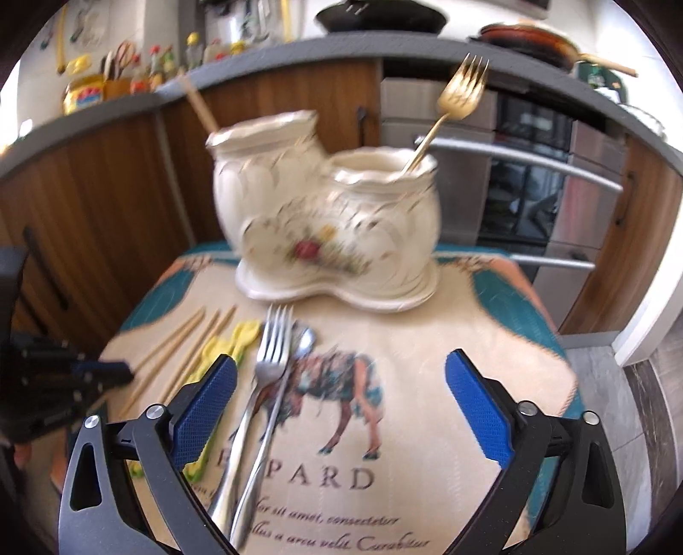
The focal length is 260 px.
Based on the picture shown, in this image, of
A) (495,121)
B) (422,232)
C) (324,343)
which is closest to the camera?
(422,232)

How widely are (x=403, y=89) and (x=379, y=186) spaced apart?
337 millimetres

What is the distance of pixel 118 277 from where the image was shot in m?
0.37

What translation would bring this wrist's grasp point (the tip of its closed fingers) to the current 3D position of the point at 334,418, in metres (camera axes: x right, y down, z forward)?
(-0.006, 0.049, 0.020)

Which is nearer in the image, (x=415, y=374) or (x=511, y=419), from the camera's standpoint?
(x=511, y=419)

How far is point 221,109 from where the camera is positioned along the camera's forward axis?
389 mm

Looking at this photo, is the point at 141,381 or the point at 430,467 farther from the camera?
the point at 141,381

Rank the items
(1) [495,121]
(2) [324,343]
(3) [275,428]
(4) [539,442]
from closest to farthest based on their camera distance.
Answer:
1. (4) [539,442]
2. (3) [275,428]
3. (2) [324,343]
4. (1) [495,121]

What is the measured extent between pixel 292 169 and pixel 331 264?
0.244 feet

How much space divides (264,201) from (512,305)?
8.86 inches

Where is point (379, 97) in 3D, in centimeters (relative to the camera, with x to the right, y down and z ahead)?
(6.3, -30.6, 35.7)

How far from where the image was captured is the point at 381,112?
0.37 metres

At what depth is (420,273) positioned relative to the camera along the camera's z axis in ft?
0.68

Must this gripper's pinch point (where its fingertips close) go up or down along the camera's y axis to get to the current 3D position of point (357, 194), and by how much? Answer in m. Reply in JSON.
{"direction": "up", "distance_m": 0.090}

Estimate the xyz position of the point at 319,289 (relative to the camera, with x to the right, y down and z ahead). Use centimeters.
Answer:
(-1.9, 0.6, 21.6)

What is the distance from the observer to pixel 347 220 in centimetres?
16.2

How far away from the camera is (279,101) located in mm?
377

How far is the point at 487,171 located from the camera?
1.322 ft

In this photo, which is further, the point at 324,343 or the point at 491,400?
the point at 324,343

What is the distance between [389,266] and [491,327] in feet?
0.35

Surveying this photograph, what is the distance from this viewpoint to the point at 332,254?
18.4 centimetres

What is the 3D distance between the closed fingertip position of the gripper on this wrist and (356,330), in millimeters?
76

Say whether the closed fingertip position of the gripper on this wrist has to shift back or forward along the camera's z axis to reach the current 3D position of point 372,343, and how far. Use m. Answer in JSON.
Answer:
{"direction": "forward", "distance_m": 0.065}

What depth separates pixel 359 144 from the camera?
404 millimetres

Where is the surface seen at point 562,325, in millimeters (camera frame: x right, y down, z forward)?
(687, 136, 595)

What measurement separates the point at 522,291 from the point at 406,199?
17.0 cm

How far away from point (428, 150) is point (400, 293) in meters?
0.33
